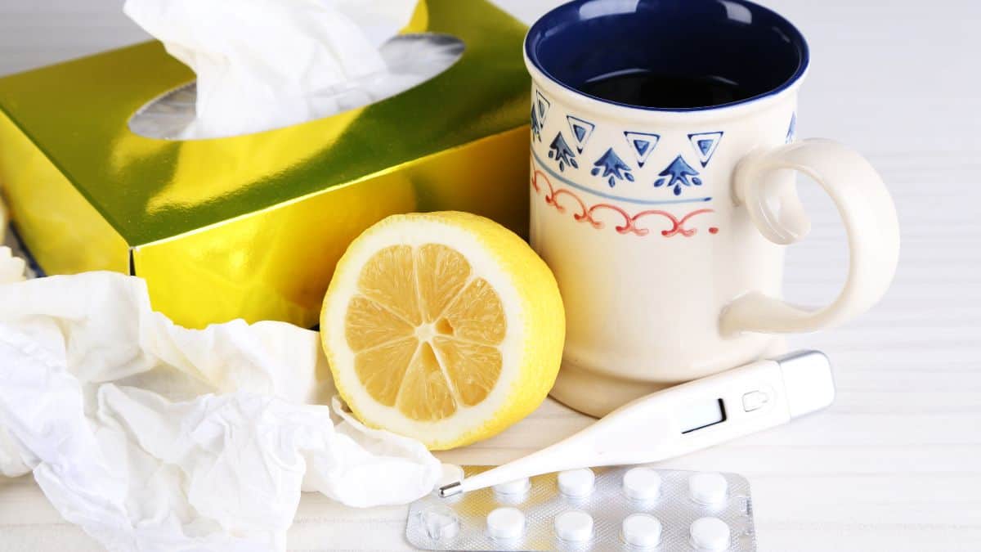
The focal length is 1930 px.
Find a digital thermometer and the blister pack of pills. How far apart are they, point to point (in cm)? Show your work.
Digital thermometer: pixel (681, 419), depth ~ 58.0 cm
Blister pack of pills: pixel (590, 513), depth ~ 56.1 cm
Offset across the image ~ 3.8 cm
Depth offset = 58.0 - 56.1 = 1.9 cm
Distance = sqrt(offset across the image**2 + depth offset**2) = sqrt(3.8**2 + 1.9**2) = 4.2 cm
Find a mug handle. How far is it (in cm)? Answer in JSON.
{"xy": [795, 223], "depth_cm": 56.1}
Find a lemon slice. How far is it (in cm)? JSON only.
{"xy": [442, 328], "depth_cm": 57.9}
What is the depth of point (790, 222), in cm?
56.1
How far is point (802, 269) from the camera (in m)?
0.673
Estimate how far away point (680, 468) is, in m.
0.581
